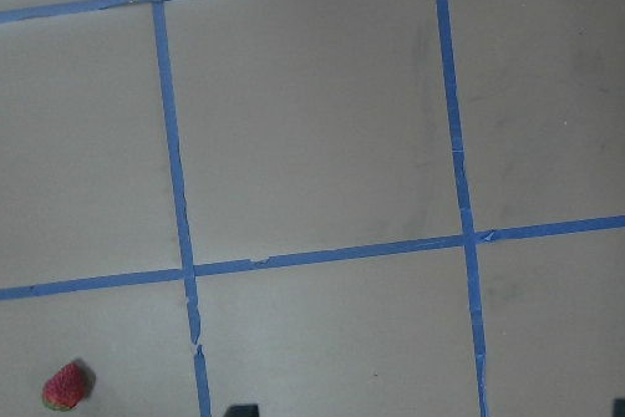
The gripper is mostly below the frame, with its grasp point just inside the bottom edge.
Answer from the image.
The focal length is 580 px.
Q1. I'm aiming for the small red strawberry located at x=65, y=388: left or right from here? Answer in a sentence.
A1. To reach the small red strawberry located at x=65, y=388, the hand has to go left.

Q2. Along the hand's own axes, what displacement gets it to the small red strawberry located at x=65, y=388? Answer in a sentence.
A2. The gripper should go 283 mm to the left, 125 mm down and 302 mm forward.

